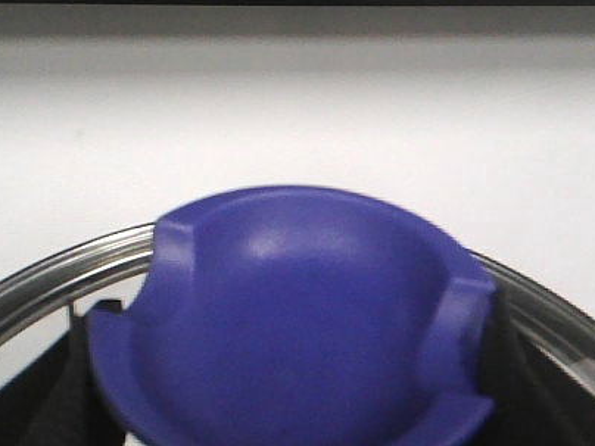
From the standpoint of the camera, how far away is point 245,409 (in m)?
0.11

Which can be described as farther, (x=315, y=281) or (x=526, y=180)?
(x=526, y=180)

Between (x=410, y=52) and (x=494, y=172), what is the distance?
3.63 inches

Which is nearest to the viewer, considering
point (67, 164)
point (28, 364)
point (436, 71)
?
point (28, 364)

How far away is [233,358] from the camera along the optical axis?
11.3cm

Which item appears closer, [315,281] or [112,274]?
[315,281]

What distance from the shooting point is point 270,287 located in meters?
0.12

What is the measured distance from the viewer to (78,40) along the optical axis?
0.35 meters

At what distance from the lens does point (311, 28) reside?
14.73 inches

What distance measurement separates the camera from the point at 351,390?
0.370ft

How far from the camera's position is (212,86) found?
374 mm

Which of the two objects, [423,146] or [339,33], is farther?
[423,146]

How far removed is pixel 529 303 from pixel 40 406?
0.12 meters

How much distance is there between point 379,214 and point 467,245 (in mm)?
328

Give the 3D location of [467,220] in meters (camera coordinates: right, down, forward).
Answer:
(0.102, -0.002, 0.437)

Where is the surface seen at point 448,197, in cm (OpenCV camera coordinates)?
(8.9, -1.5, 42.9)

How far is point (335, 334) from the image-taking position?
0.12m

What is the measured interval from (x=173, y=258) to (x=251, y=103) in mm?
274

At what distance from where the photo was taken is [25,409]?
3.46 inches

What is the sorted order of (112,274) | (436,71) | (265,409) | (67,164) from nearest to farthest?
(265,409) → (112,274) → (67,164) → (436,71)

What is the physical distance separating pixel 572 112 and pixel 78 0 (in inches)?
11.35

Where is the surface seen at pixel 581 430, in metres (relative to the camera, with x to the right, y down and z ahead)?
(0.033, 0.024, 0.088)

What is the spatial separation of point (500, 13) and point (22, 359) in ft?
1.19
